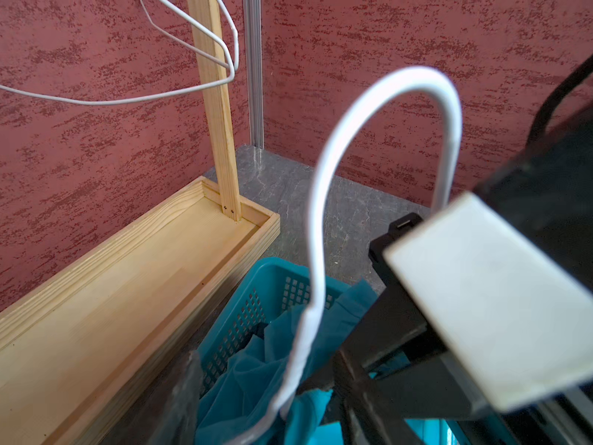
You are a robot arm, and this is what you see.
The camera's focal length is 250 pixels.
Q1. How far should I advance the hand so its fingertips are level with the teal perforated plastic basket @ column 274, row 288 (mm)? No need to be exact. Answer in JSON.
A1. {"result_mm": 240}

Q2. From the wrist camera, does the teal perforated plastic basket show up left or right of the gripper? Answer in JSON.
A2. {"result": "right"}

